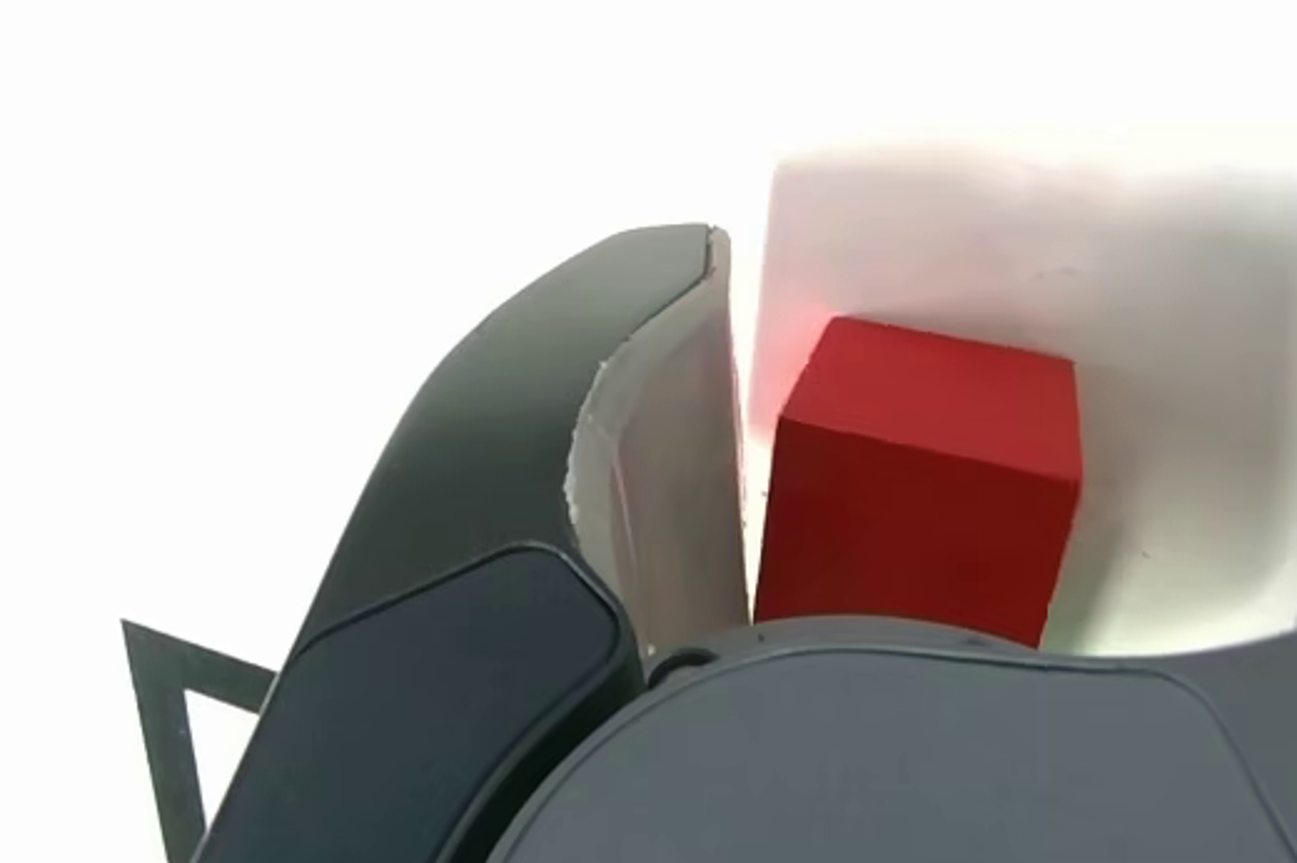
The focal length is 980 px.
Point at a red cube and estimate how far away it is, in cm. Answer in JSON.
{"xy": [926, 487], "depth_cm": 12.5}
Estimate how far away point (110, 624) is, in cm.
26.3
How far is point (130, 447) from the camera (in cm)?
23.4
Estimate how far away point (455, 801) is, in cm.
5.8
